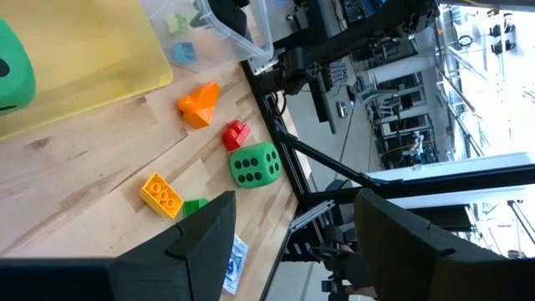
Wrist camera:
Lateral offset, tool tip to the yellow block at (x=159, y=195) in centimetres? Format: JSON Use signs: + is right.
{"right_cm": -16.1}

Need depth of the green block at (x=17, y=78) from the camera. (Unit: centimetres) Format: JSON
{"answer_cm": 20.5}

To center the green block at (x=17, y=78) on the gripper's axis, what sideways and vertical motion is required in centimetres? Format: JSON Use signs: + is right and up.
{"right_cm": -20.3, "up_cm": 3.9}

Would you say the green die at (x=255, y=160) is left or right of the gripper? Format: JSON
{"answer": "left"}

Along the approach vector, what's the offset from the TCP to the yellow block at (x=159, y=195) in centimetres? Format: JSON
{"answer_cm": 22.8}

